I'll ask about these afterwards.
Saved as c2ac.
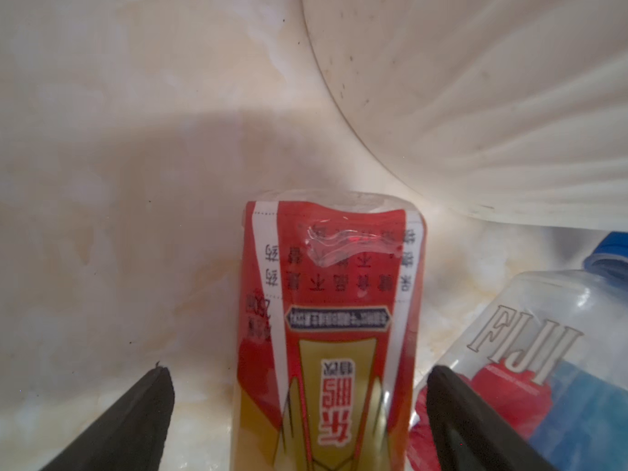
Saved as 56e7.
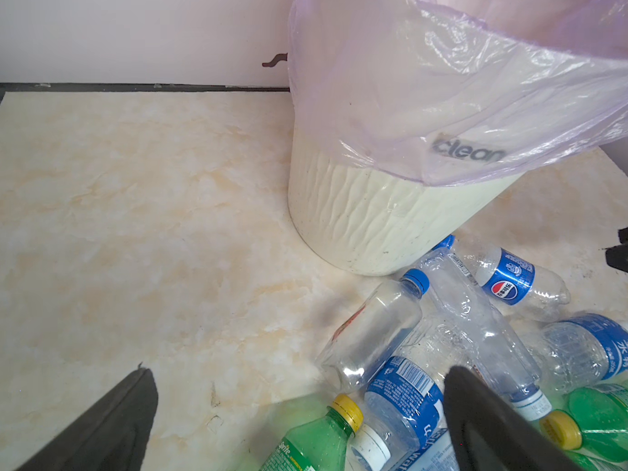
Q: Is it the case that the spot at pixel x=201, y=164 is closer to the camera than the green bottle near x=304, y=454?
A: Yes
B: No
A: B
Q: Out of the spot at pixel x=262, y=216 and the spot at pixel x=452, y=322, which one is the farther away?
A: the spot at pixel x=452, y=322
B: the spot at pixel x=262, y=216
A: B
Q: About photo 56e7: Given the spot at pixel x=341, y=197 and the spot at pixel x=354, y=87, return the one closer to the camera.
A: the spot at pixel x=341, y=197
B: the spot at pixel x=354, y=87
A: B
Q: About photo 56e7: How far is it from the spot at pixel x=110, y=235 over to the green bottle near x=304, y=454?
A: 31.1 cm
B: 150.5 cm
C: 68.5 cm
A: A
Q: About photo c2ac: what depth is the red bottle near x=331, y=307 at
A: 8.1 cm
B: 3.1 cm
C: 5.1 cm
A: A
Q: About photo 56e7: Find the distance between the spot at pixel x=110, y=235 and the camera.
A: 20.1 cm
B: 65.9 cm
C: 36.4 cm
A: C
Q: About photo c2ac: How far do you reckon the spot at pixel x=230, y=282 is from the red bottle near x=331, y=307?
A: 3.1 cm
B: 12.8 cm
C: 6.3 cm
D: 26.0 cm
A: C
